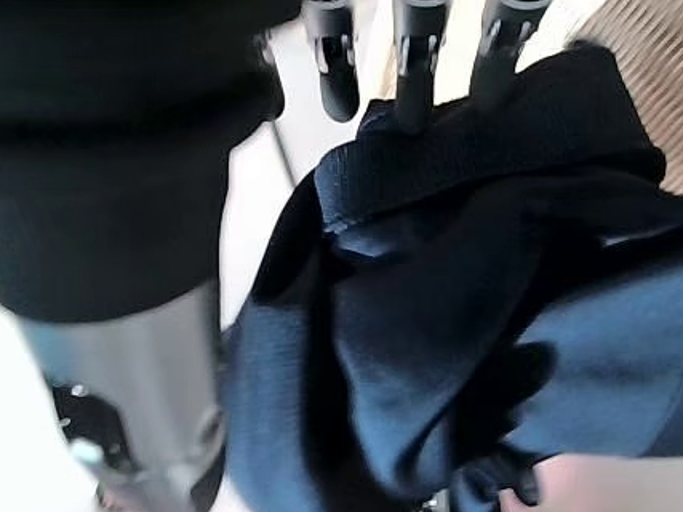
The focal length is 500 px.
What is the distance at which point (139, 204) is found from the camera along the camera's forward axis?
0.199 ft

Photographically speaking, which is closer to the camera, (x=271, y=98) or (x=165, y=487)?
(x=271, y=98)

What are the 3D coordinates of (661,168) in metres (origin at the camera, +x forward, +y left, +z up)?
(0.148, -0.094, 0.026)

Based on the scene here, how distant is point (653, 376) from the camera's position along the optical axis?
13.3 cm

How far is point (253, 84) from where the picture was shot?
0.204 feet

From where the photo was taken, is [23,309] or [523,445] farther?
[523,445]

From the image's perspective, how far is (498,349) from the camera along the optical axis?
130 mm

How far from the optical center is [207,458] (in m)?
0.101

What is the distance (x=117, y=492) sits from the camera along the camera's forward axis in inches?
3.92

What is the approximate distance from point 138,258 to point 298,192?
86 millimetres

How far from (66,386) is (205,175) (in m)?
0.045

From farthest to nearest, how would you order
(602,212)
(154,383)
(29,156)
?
(602,212)
(154,383)
(29,156)

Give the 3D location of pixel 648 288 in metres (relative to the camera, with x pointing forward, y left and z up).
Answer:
(0.117, -0.071, -0.008)

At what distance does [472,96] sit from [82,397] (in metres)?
0.120

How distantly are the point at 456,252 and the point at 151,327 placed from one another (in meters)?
0.080

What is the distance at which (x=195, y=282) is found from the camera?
0.075 meters

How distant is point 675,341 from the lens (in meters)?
0.125
